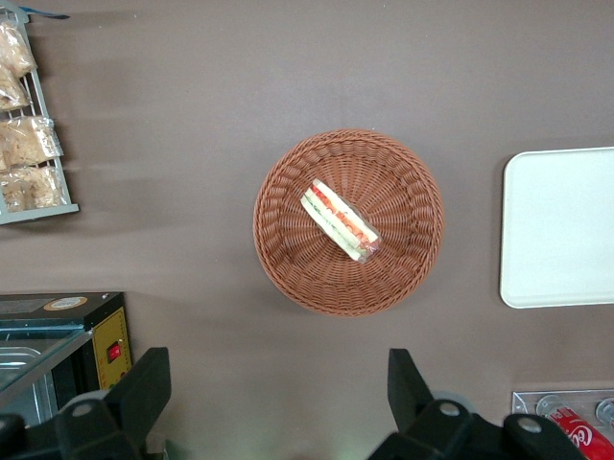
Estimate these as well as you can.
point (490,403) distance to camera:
26.9 in.
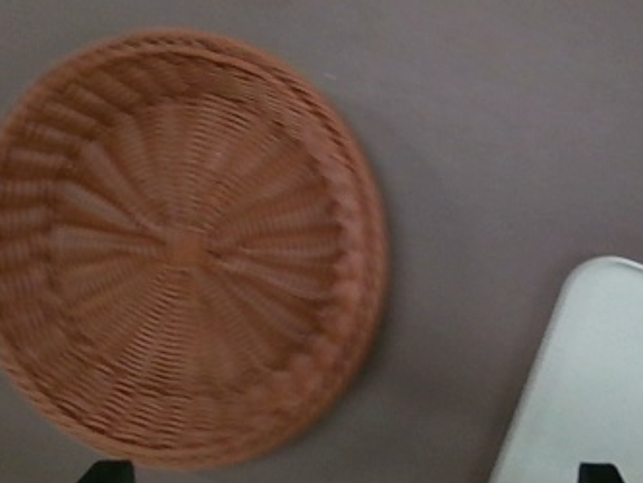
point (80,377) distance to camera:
22.1 in.
